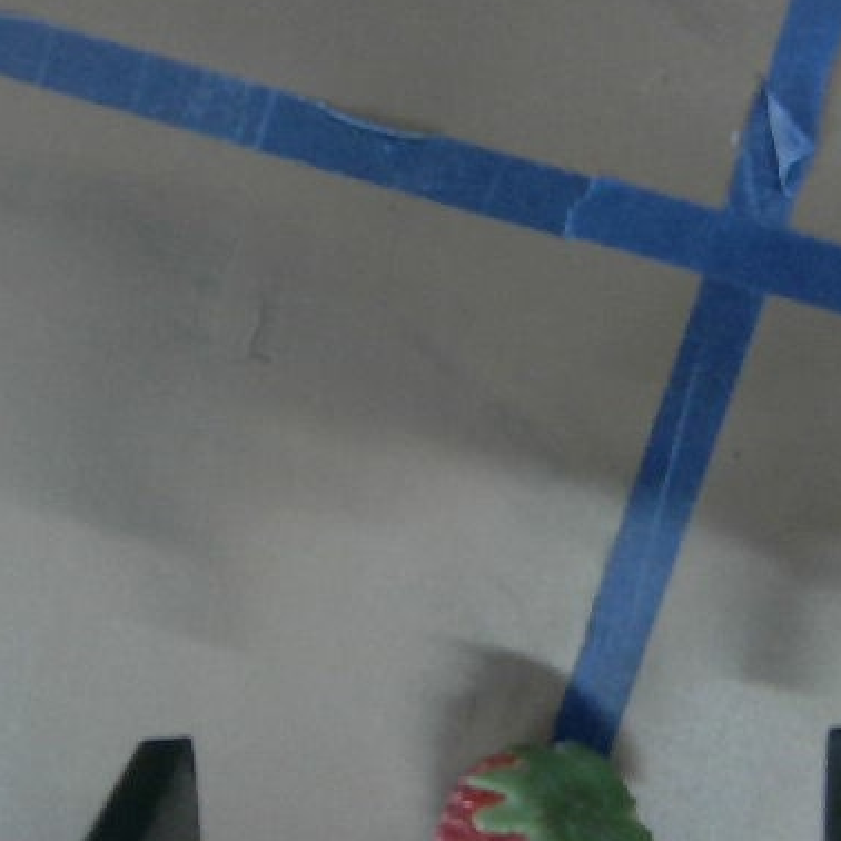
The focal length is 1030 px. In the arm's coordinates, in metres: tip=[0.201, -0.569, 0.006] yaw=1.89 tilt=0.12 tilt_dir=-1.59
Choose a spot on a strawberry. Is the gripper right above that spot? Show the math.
Strawberry: at (539, 835)
Where the gripper would land: (504, 755)
Error right in the picture ≈ 0.006 m
Error up in the picture ≈ -0.005 m
Picture right, in the arm's axes = (cos(yaw), sin(yaw)) = (cos(1.89), sin(1.89)) = (-0.314, 0.949)
Picture up, in the arm's axes = (-sin(yaw), cos(yaw)) = (-0.949, -0.314)
Move = error right * picture right + error up * picture up = 0.006 * (-0.314, 0.949) + (-0.005) * (-0.949, -0.314) = (0.003, 0.007) m
Target = tip + move = (0.201, -0.569) + (0.003, 0.007) = (0.204, -0.562) m
Distance to move = sqrt(0.003^2 + 0.007^2) = 0.008 m
Lined up (within 0.02 m)? 0.008 < 0.02, so yes
